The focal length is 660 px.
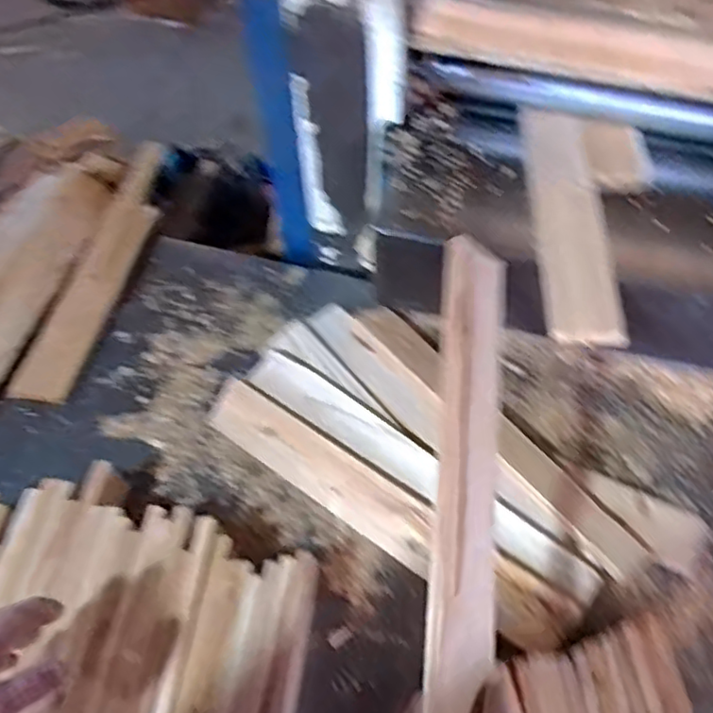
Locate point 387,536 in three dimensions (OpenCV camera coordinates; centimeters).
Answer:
(3.8, 20.6, 75.2)

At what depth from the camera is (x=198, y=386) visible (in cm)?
91.3

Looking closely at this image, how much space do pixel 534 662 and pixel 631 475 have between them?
0.961 ft

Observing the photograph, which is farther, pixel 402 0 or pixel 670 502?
pixel 670 502

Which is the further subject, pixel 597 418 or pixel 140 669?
pixel 597 418

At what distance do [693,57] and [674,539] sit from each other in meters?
0.536

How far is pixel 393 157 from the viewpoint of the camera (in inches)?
30.90

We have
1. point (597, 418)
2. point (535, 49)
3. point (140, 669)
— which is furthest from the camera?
point (597, 418)

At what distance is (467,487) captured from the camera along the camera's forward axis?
1.808ft

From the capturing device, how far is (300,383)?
0.867 metres

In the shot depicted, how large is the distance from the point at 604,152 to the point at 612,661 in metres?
0.553

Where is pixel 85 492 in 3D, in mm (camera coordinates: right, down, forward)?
(-285, 147, 753)

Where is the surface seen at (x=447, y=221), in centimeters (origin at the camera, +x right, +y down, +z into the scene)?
(10.3, -15.0, 73.1)

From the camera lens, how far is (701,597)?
698mm

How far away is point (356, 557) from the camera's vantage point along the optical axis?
763 mm

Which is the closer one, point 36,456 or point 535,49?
point 535,49

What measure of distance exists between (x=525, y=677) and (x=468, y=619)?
0.172 m

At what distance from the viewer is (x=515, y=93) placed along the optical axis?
805 millimetres

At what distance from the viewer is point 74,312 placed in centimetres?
97.9

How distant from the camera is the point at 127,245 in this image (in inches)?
40.47

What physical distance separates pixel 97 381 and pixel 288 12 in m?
0.521

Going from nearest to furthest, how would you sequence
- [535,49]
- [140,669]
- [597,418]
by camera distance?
[140,669] → [535,49] → [597,418]

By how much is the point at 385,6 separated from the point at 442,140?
0.159 metres
